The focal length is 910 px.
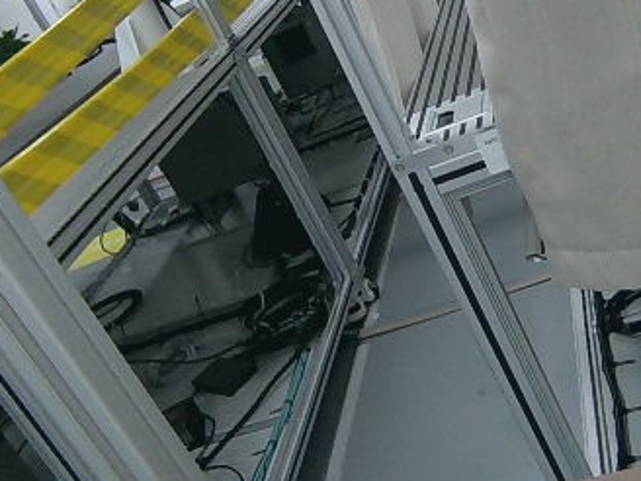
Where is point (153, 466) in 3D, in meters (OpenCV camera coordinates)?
(-0.084, 0.115, 0.480)

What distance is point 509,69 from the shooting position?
3.090 feet

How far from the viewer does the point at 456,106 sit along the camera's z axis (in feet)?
3.792

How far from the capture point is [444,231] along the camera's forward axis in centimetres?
106.5

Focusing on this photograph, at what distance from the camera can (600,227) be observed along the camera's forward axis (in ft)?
3.299

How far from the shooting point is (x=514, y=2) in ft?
2.951

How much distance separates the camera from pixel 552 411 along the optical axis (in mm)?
1155

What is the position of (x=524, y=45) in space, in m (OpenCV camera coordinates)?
(0.212, -0.203, 0.921)

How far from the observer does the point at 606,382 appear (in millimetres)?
1662

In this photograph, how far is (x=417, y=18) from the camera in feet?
4.701

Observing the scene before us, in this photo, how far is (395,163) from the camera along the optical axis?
104.2cm
